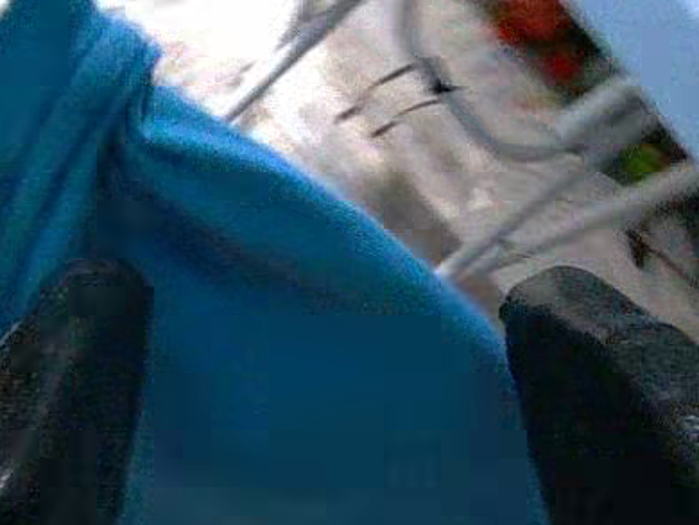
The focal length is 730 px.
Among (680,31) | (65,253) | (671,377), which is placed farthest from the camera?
(680,31)

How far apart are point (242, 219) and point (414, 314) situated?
0.090 ft

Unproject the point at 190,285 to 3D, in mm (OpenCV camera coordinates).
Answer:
(-22, 3, 98)

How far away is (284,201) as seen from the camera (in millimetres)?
90

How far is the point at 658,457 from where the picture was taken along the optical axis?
6.7cm

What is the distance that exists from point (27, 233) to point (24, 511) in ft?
0.147

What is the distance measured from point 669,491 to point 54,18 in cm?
7.8

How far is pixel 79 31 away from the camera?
80 millimetres

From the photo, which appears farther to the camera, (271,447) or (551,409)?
(271,447)

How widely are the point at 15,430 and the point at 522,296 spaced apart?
0.063 m

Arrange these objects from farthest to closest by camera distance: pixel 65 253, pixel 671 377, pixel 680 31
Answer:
pixel 680 31
pixel 65 253
pixel 671 377

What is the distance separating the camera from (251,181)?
3.48 inches

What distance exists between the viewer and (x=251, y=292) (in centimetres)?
9.8

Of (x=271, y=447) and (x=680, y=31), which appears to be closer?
(x=271, y=447)

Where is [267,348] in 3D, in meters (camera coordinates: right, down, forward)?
(-0.012, 0.012, 0.103)

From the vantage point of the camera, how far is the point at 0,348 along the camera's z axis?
70 mm

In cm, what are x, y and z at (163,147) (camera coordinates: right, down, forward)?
(-2.2, -1.4, 8.6)

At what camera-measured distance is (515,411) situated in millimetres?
106

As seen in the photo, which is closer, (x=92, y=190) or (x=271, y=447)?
(x=92, y=190)

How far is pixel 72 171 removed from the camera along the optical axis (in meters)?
0.086

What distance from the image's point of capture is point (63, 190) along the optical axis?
87 mm

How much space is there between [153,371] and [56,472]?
0.042m

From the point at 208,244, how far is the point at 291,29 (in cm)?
82.0
